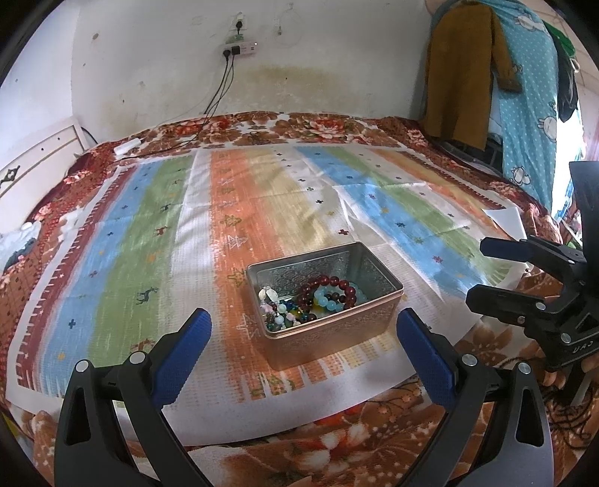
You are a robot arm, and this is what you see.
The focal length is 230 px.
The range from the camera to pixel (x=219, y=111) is 973 mm.
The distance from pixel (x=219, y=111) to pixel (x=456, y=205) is 1127 mm.
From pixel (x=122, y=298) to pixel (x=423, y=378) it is 350 mm.
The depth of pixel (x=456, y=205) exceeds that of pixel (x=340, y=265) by 284 mm.
